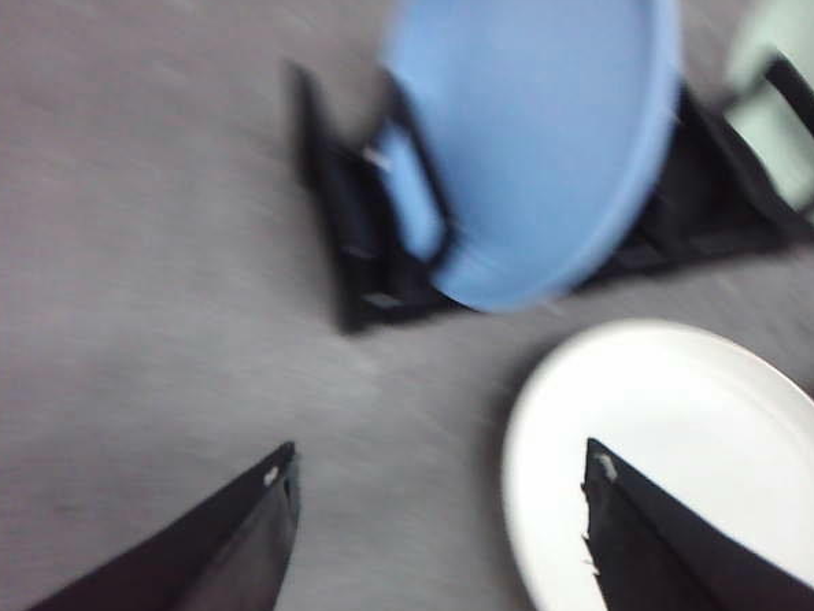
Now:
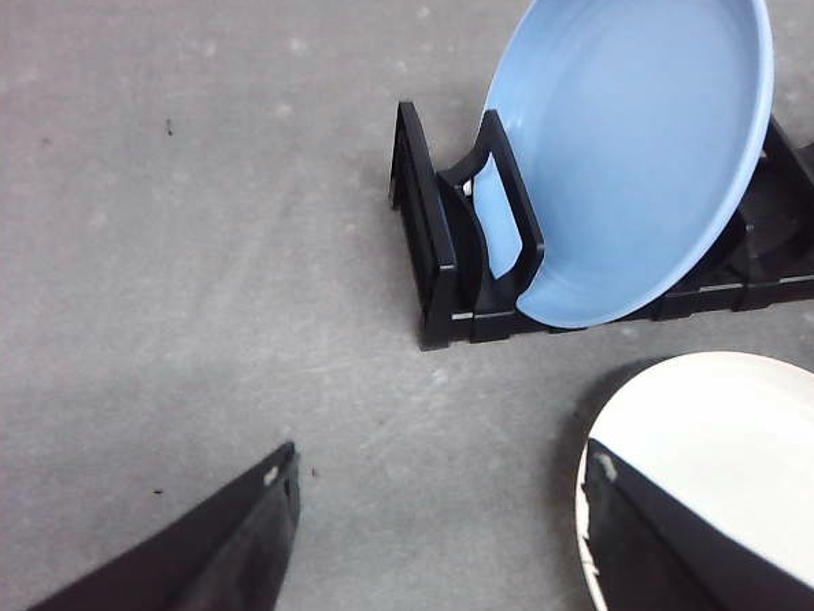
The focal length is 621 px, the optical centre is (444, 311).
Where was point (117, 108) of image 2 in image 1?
out of view
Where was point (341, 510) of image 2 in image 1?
hidden
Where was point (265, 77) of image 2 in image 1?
[151, 42]
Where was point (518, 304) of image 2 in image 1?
[440, 286]
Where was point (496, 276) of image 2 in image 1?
[417, 257]
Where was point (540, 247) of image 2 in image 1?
[460, 226]
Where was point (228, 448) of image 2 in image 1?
[136, 461]
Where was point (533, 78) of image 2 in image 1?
[445, 45]
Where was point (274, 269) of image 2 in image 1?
[176, 259]
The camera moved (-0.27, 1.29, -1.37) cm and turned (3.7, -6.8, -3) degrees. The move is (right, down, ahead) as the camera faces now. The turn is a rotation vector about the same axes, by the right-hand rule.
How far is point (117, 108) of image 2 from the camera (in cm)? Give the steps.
Match in image 1: out of view, so can't triangulate
Depth by eye: about 43.3 cm
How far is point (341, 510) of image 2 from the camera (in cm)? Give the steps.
Match in image 1: hidden, so can't triangulate
Depth by eye: about 30.9 cm
